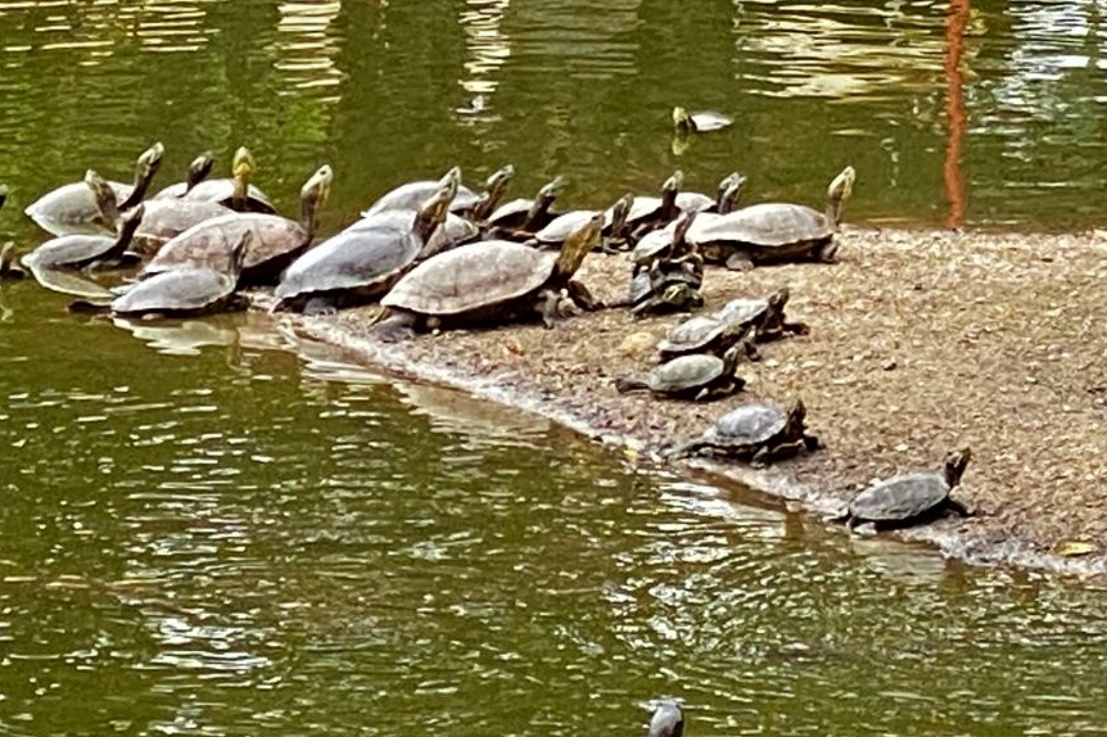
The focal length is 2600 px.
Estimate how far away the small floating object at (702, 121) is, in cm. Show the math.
Endpoints: (671, 113), (732, 123)
Actual span ≈ 30.8 cm
Apparent span = √((732 − 671)² + (123 − 113)²) = 62 px
Depth = focal length × actual span ÷ apparent span = 2600 × 30.8 ÷ 62 = 1291.6 cm
